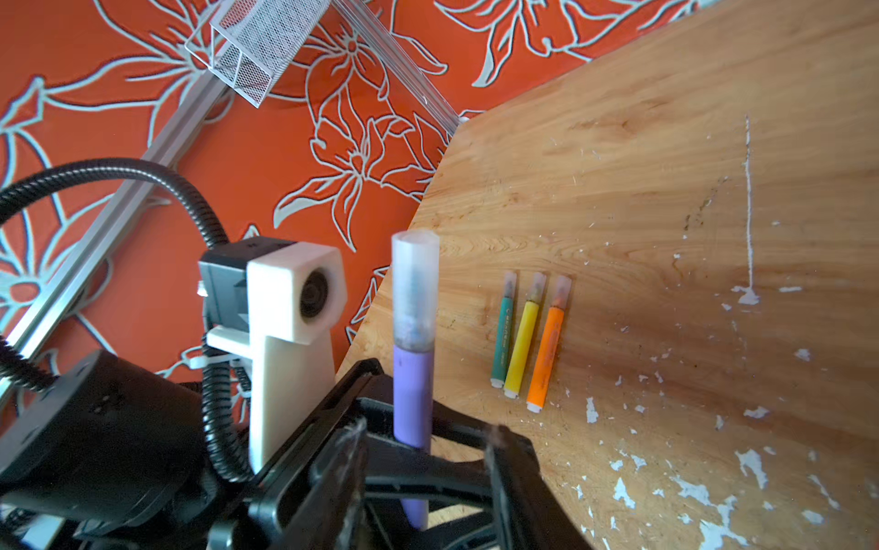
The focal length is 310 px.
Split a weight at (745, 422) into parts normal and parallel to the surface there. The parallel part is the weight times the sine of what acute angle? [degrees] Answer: 0
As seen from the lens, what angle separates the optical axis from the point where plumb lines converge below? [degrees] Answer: 56
